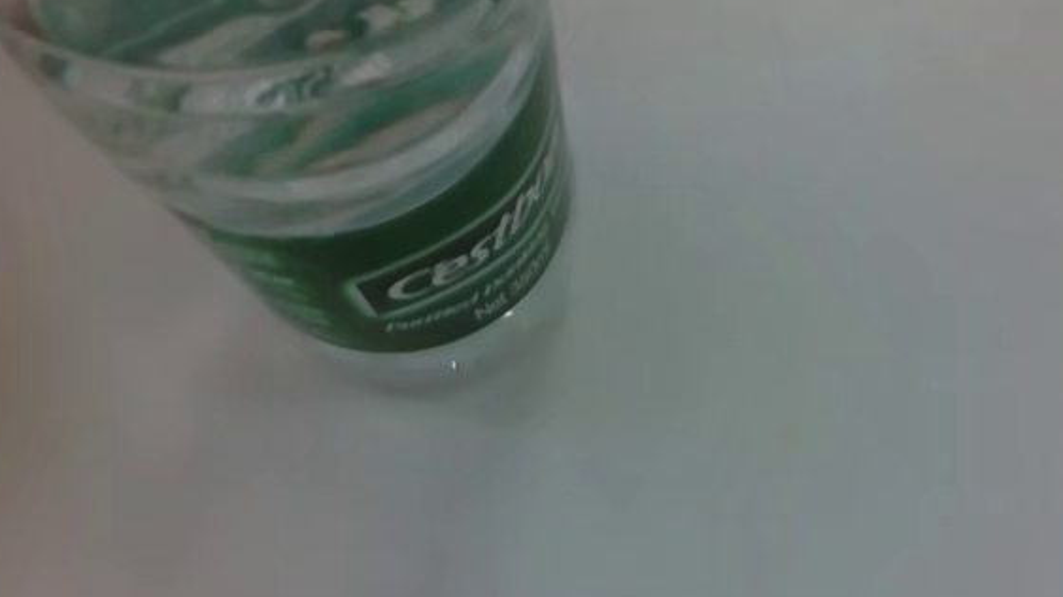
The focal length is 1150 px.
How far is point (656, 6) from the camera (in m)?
0.234
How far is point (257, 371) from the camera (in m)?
0.221
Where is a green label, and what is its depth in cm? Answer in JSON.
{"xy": [414, 282], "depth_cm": 16.1}
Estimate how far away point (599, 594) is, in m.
0.206
